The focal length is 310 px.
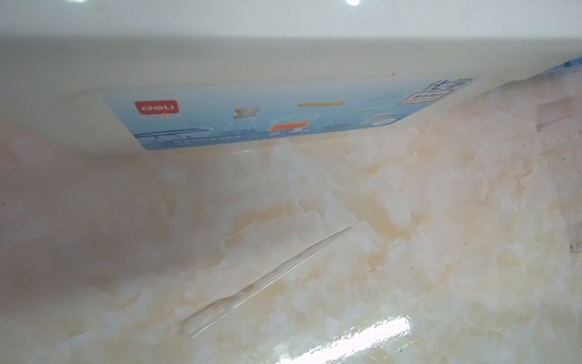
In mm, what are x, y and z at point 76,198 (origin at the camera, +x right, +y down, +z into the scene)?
(-136, 11, 210)

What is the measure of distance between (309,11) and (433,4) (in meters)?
0.034

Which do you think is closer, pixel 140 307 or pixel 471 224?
pixel 140 307

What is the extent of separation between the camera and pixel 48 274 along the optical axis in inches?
7.83

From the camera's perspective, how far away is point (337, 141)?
0.860 ft

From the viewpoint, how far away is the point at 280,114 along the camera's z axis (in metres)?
0.171

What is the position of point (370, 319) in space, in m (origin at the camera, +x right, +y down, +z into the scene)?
(0.065, 0.105, 0.245)

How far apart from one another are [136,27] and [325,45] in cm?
3.9

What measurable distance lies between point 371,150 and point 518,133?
176 mm

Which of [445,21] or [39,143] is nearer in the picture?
[445,21]

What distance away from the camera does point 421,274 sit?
263 mm

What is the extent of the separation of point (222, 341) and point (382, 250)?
0.463 ft

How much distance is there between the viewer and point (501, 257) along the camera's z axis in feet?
0.941

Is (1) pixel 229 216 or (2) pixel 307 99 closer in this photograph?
(2) pixel 307 99

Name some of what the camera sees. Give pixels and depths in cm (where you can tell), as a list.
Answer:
- white bin [312,25]: 7.2 cm
- clear dropper [209,316]
- table [22,219]: 20.1 cm

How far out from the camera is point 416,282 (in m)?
0.260

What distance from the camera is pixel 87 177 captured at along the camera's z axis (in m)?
0.213

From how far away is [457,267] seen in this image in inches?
10.74
